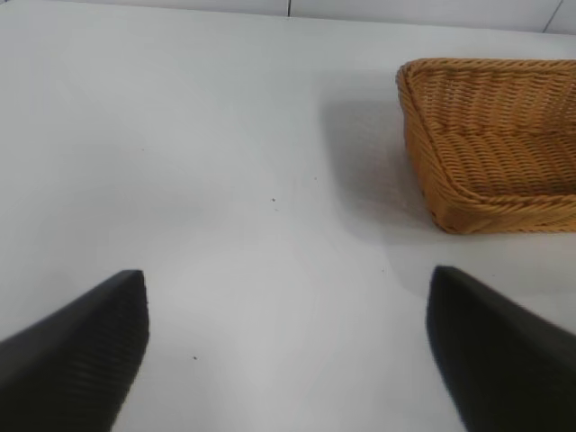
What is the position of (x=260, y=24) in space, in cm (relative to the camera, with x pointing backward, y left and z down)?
(-63.8, 4.5, -24.5)

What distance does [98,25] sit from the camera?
60.1 cm

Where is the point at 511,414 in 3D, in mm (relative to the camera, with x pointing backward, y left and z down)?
(-85, -39, 38)

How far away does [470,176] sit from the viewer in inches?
18.65

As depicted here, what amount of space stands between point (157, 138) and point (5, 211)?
15.4 cm

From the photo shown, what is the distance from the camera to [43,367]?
0.244ft

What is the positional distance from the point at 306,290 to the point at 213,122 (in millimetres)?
225

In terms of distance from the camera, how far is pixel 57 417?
0.079m

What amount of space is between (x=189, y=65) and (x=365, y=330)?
383 mm

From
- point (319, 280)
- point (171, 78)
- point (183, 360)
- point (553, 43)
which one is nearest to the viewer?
point (183, 360)

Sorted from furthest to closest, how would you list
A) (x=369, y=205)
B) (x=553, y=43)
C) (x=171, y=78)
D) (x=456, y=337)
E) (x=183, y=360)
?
(x=553, y=43) > (x=171, y=78) > (x=369, y=205) > (x=183, y=360) > (x=456, y=337)

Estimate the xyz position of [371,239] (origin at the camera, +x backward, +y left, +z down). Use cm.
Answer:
(-43.0, -7.2, 3.3)

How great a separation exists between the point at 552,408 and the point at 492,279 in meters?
0.370

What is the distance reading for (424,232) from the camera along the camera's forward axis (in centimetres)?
44.1

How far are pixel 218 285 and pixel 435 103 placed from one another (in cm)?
30.0

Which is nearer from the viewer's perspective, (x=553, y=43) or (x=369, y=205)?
(x=369, y=205)

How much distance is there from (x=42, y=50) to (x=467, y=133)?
19.89 inches

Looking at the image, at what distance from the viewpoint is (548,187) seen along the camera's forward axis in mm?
479

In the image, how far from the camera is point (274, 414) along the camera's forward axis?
1.069 feet

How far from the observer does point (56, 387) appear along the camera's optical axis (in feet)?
0.258

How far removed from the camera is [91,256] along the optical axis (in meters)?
0.392

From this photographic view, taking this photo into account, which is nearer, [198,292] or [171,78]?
[198,292]

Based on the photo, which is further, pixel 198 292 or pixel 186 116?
pixel 186 116
